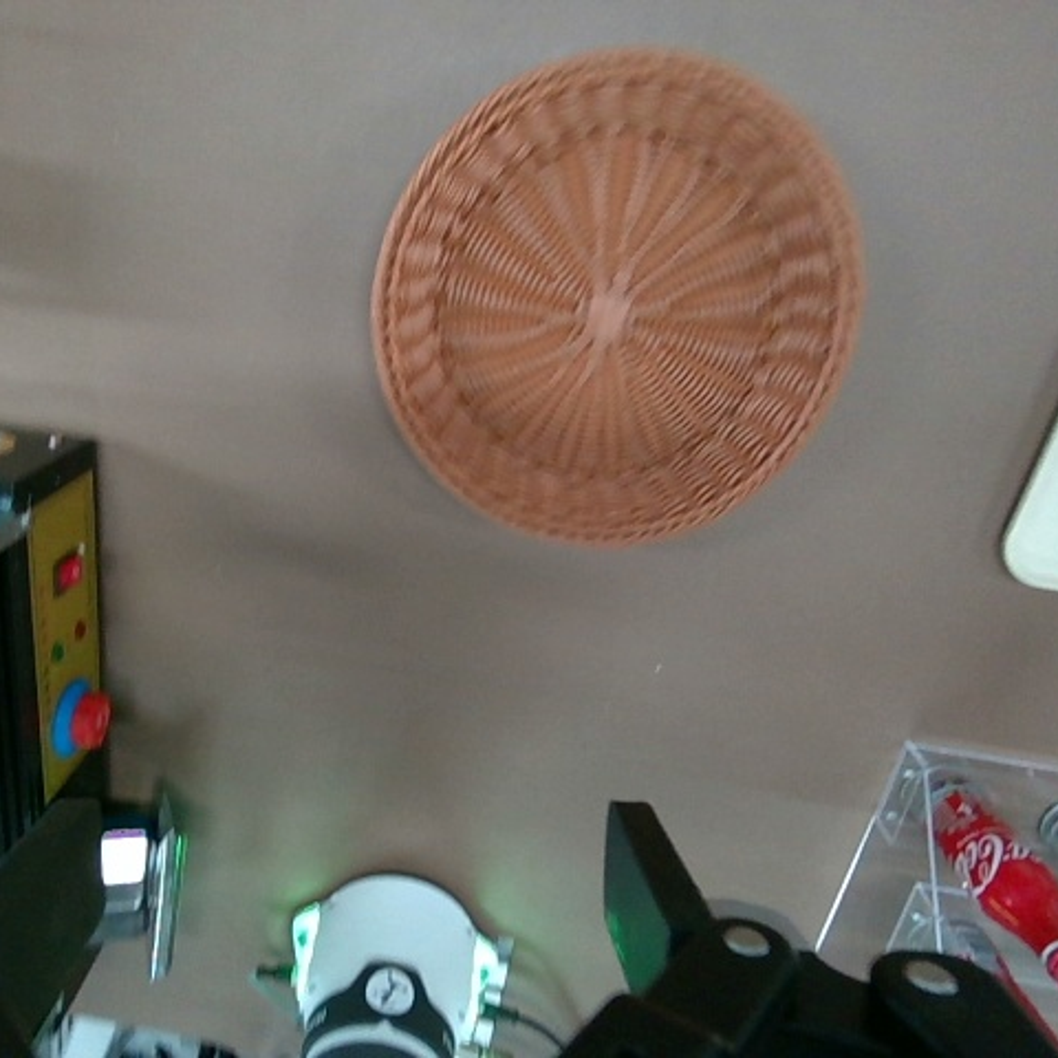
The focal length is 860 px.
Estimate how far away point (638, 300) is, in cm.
55.4
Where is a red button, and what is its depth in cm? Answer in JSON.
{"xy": [93, 721], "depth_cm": 63.8}
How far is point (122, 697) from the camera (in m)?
0.710
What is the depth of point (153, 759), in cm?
73.0
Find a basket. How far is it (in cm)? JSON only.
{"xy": [618, 298], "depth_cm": 55.5}
